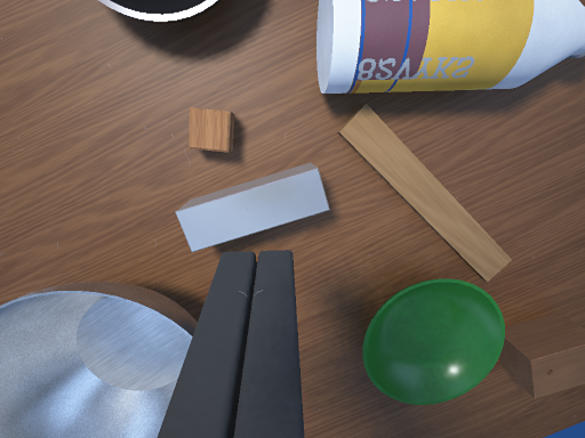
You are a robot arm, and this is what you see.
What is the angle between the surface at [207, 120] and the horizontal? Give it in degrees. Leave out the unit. 0
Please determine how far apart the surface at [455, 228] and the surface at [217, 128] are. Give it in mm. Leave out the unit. 209
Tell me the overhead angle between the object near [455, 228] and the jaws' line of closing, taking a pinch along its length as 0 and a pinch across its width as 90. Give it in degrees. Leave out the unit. 44
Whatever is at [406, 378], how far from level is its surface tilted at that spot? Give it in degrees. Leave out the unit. 43
